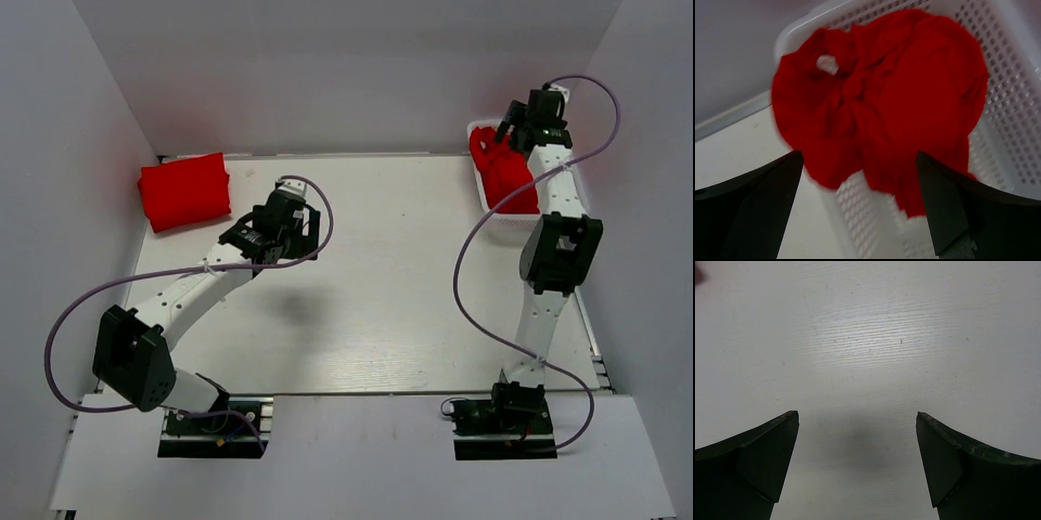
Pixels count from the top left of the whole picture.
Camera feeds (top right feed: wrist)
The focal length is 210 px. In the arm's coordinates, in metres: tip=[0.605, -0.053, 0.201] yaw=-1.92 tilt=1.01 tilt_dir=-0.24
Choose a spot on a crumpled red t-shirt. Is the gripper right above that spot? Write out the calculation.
Crumpled red t-shirt: pixel (879, 102)
Where the gripper would land: (881, 156)
Error right in the image ≈ 0.000 m
Error up in the image ≈ 0.072 m
Image right, in the arm's axes = (cos(yaw), sin(yaw)) = (cos(-1.92), sin(-1.92)) = (-0.342, -0.940)
Image up, in the arm's axes = (-sin(yaw), cos(yaw)) = (0.940, -0.342)
Move = error right × image right + error up × image up = 0.000 × (-0.342, -0.940) + 0.072 × (0.940, -0.342) = (0.068, -0.025) m
Goal = tip + move = (0.605, -0.053) + (0.068, -0.025) = (0.673, -0.078) m
Distance to move = √(0.068² + (-0.025)²) = 0.072 m
Lined up (within 0.02 m)? 0.072 ≥ 0.02, so no
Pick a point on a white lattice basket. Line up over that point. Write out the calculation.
White lattice basket: pixel (1013, 118)
Where the gripper would land: (881, 156)
Error right in the image ≈ 0.164 m
Error up in the image ≈ 0.048 m
Image right, in the arm's axes = (cos(yaw), sin(yaw)) = (cos(-1.92), sin(-1.92)) = (-0.342, -0.940)
Image up, in the arm's axes = (-sin(yaw), cos(yaw)) = (0.940, -0.342)
Move = error right × image right + error up × image up = 0.164 × (-0.342, -0.940) + 0.048 × (0.940, -0.342) = (-0.011, -0.171) m
Goal = tip + move = (0.605, -0.053) + (-0.011, -0.171) = (0.594, -0.224) m
Distance to move = √((-0.011)² + (-0.171)²) = 0.171 m
Lined up already (within 0.02 m)? 0.171 ≥ 0.02, so no
